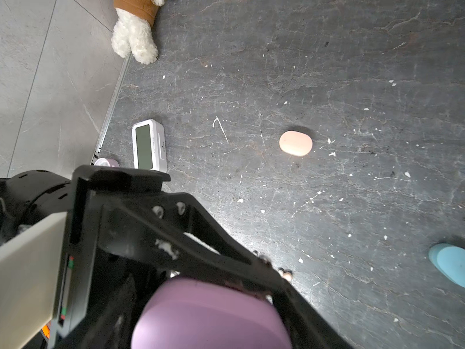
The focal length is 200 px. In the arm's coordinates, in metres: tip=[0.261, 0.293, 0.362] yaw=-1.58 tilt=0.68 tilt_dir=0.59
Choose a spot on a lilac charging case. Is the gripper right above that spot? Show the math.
Lilac charging case: pixel (209, 314)
Going straight down, the gripper lands at: (201, 287)
Offset right in the picture ~ 0.013 m
Offset up in the picture ~ 0.002 m
Picture right, in the arm's axes = (cos(yaw), sin(yaw)) = (cos(-1.58), sin(-1.58)) = (-0.009, -1.000)
Picture up, in the arm's axes = (-sin(yaw), cos(yaw)) = (1.000, -0.009)
Move = offset right * picture right + offset up * picture up = 0.013 * (-0.009, -1.000) + 0.002 * (1.000, -0.009) = (0.002, -0.013) m
Target = tip + move = (0.261, 0.293) + (0.002, -0.013) = (0.263, 0.280) m
Length of the move = sqrt(0.002**2 + (-0.013)**2) = 0.013 m
Lined up (within 0.02 m)? 0.013 < 0.02, so yes
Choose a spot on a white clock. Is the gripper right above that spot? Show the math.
White clock: pixel (148, 144)
Going straight down, the gripper lands at: (201, 287)
Offset right in the picture ~ -0.287 m
Offset up in the picture ~ 0.156 m
Picture right, in the arm's axes = (cos(yaw), sin(yaw)) = (cos(-1.58), sin(-1.58)) = (-0.009, -1.000)
Picture up, in the arm's axes = (-sin(yaw), cos(yaw)) = (1.000, -0.009)
Move = offset right * picture right + offset up * picture up = -0.287 * (-0.009, -1.000) + 0.156 * (1.000, -0.009) = (0.159, 0.286) m
Target = tip + move = (0.261, 0.293) + (0.159, 0.286) = (0.420, 0.579) m
Length of the move = sqrt(0.159**2 + 0.286**2) = 0.327 m
Lined up (within 0.02 m)? 0.327 >= 0.02, so no
